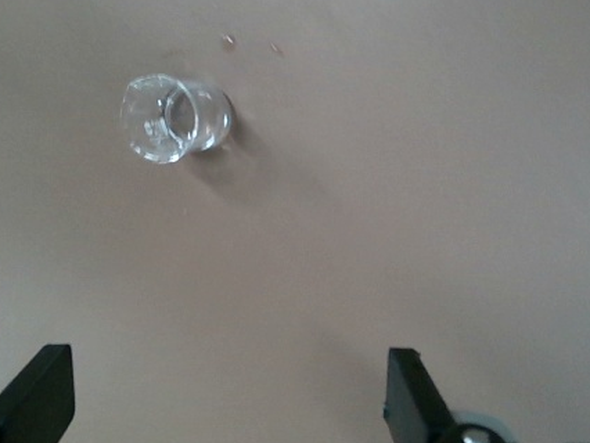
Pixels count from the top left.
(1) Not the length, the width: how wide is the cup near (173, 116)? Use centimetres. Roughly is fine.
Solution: From the image, the width of the cup near (173, 116) is estimated at 6 centimetres.
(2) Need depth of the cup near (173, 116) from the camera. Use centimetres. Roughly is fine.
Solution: From where the picture was taken, the cup near (173, 116) is about 36 centimetres away.
